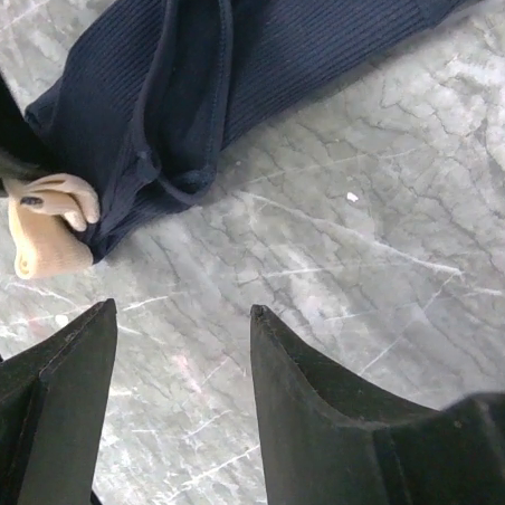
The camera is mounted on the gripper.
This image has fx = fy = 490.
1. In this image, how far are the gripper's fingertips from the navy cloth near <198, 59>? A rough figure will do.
0.09 metres
